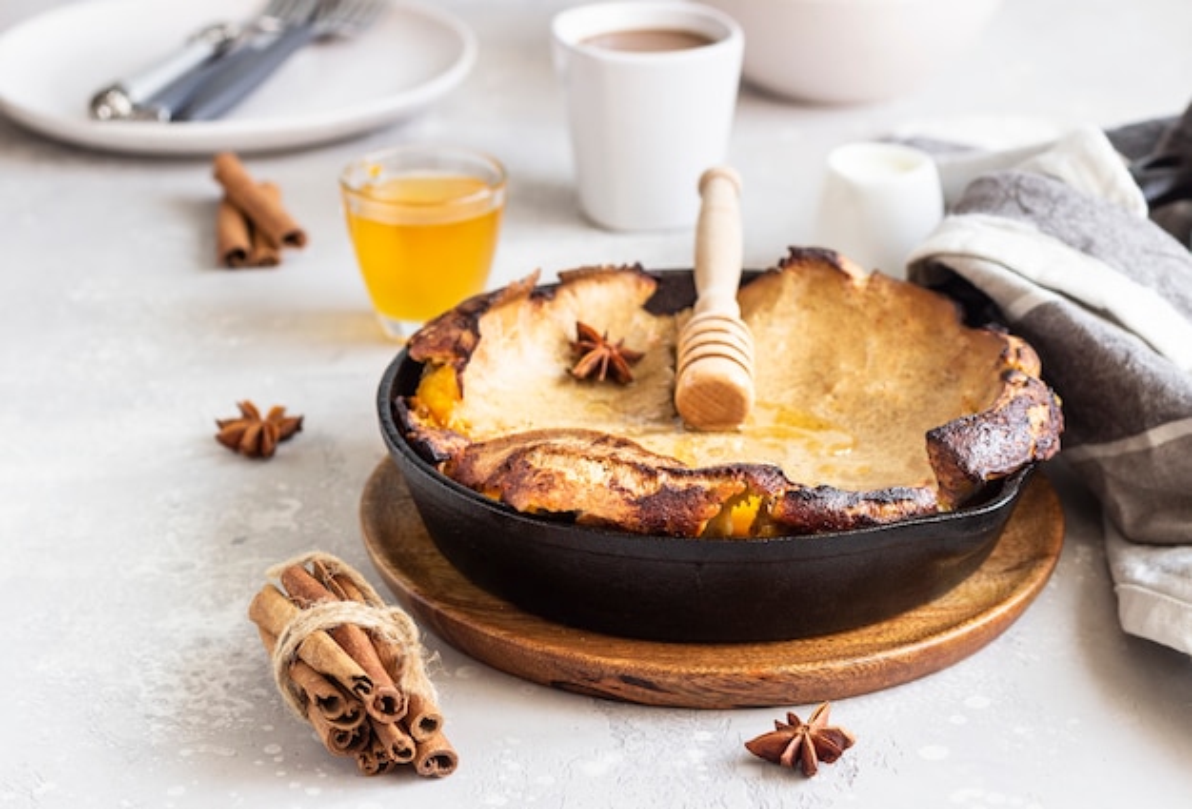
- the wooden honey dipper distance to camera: 34.0 inches.
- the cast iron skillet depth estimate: 29.9 inches.
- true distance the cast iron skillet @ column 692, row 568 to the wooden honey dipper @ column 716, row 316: 5.1 inches.
